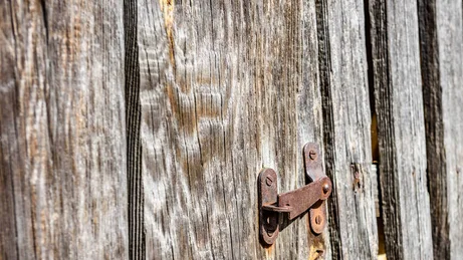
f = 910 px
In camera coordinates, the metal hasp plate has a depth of 90.9 cm.
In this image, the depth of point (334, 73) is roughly 97.4 cm.
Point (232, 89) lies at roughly 87.5 cm from the camera.
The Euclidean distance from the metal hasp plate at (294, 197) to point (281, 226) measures 3.4 cm.
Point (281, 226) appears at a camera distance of 92.1 cm.
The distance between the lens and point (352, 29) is 100.5 cm.
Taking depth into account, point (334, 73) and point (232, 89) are 14.5 cm apart.
